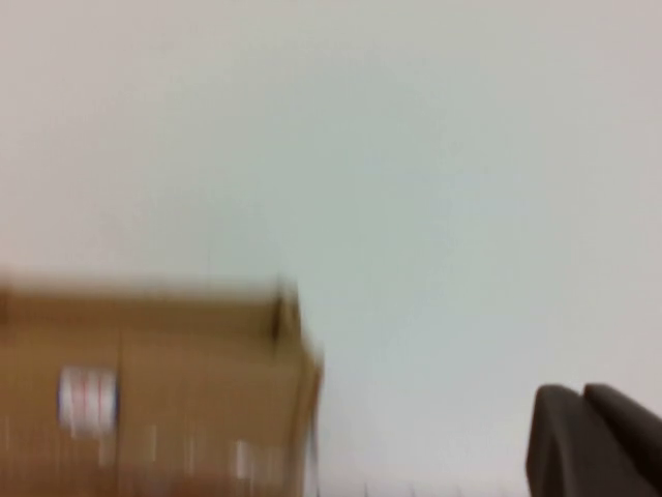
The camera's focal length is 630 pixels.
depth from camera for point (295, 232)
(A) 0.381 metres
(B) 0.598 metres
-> B
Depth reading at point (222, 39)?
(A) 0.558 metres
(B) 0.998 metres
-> A
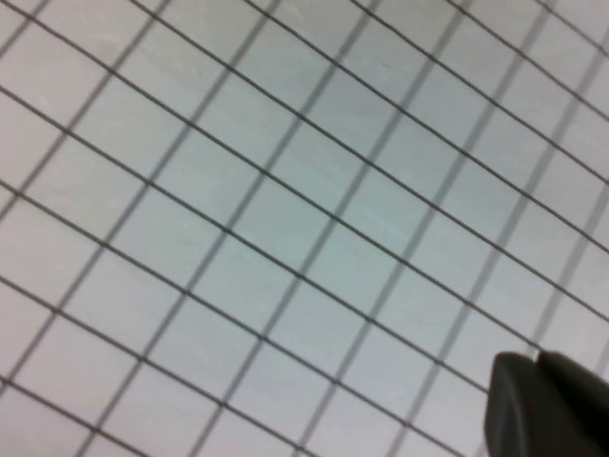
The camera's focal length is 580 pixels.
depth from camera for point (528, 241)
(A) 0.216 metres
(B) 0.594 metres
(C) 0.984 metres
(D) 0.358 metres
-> D
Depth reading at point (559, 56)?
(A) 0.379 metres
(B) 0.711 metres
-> A
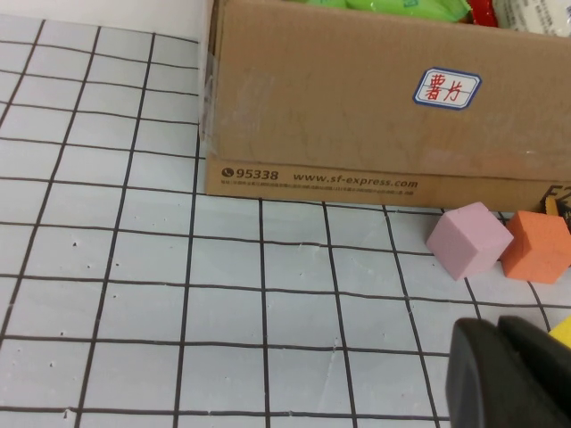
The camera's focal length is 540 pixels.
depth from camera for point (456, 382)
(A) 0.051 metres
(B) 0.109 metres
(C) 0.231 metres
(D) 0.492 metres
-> B
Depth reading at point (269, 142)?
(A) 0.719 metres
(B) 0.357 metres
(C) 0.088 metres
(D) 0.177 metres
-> B
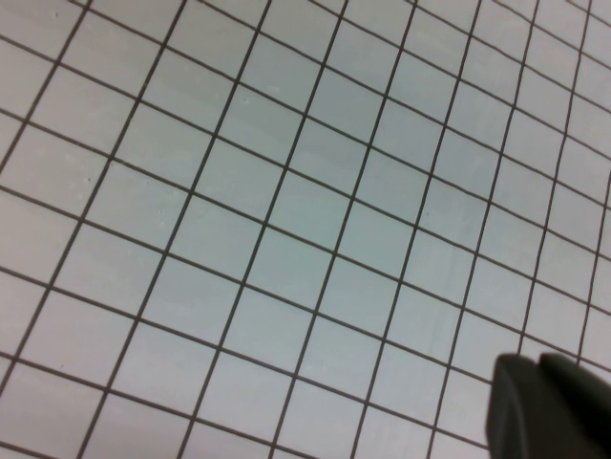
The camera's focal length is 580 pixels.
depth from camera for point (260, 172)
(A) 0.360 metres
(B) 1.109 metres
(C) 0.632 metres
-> A
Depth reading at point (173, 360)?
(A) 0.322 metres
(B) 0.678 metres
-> A
